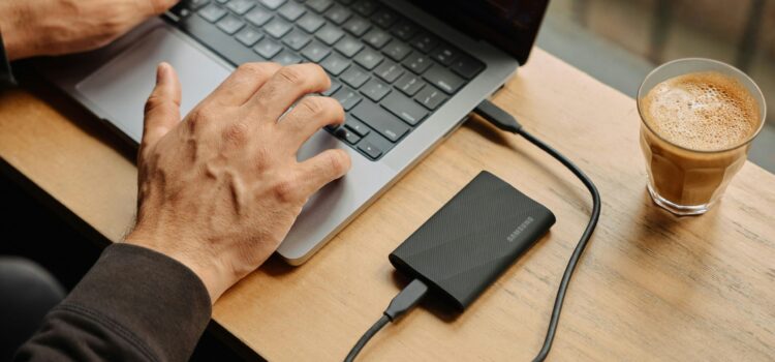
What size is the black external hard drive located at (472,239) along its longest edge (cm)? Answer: 8.5
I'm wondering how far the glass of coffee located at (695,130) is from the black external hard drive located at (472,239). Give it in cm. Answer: 14.4
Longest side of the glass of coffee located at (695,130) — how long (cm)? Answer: 9.2
